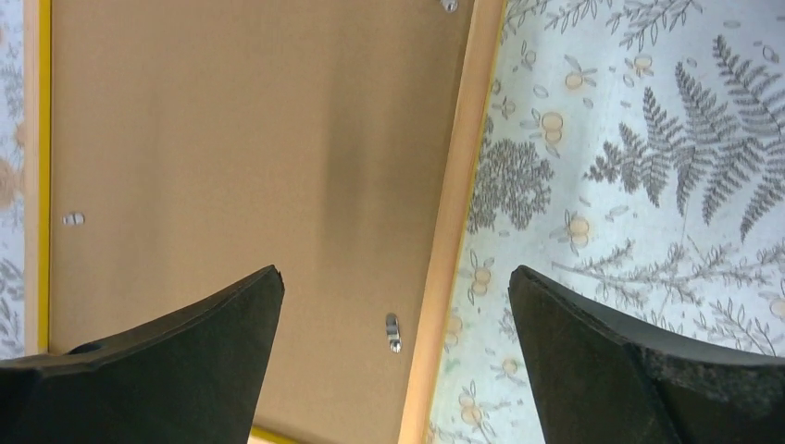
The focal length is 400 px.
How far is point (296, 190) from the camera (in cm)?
26.6
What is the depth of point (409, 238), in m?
0.248
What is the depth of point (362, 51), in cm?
24.3
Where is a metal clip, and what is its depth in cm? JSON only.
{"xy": [393, 332], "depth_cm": 25.9}
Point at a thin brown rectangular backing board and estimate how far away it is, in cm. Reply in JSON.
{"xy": [252, 120], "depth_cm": 26.9}
